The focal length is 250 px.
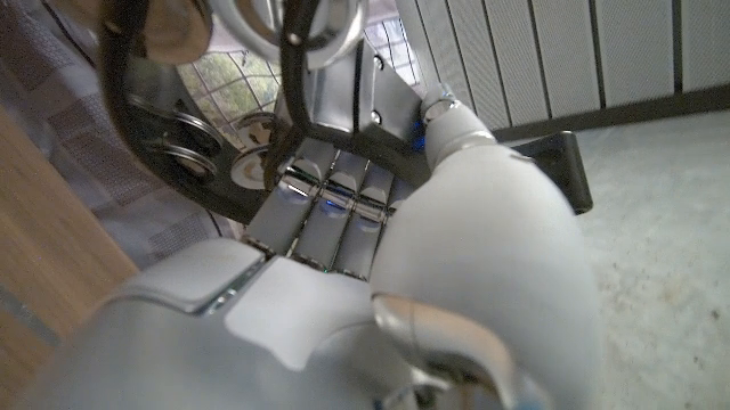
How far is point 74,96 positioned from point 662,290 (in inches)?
40.87

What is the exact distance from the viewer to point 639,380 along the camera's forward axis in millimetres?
356

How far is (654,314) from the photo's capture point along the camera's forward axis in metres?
0.42

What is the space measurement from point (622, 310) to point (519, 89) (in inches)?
44.10

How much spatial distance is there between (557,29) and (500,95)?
34.3 cm

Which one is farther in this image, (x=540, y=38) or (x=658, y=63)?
(x=540, y=38)

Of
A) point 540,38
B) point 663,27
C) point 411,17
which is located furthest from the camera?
point 411,17

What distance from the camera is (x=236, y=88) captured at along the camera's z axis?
0.48 metres

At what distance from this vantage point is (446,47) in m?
1.45

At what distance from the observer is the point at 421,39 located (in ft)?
5.09

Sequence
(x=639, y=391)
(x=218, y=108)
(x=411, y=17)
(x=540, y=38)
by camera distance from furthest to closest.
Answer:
(x=411, y=17)
(x=540, y=38)
(x=218, y=108)
(x=639, y=391)

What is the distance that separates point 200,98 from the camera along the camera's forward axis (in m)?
0.47

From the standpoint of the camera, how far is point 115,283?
422mm

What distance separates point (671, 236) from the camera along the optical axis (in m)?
0.52

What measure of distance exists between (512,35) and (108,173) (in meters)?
1.50

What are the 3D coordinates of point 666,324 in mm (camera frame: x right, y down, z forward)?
(466, 160, 398)

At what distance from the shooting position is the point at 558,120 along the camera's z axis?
1159 millimetres

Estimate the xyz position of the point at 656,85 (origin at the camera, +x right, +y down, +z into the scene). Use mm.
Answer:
(997, -411, 881)

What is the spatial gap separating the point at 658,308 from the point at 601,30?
3.234 feet

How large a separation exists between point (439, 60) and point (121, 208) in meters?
1.60

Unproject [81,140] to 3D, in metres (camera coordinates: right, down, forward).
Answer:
(-0.502, -0.118, 0.442)

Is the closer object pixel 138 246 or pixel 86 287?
pixel 86 287
